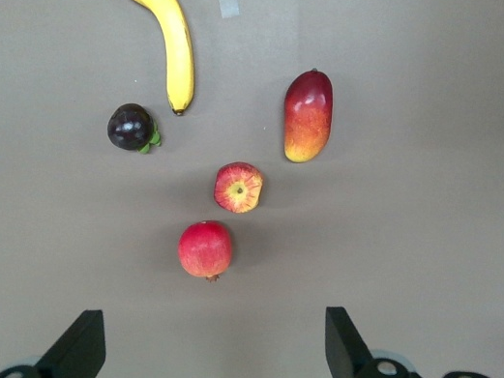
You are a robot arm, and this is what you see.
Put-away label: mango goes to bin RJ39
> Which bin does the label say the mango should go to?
Bin RJ39
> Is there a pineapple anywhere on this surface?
No, there is no pineapple in view.
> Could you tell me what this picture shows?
It shows several pieces of fruit or realistic models of them, including a banana and a red apple, scattered on a plain grey surface with dark gripper jaws at the bottom edge.
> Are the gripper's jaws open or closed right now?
The gripper's jaws are open, with a wide gap between them.
> Would the pomegranate at pixel (205, 249) make it through a 50 mm-wide passage? Yes or no?
no
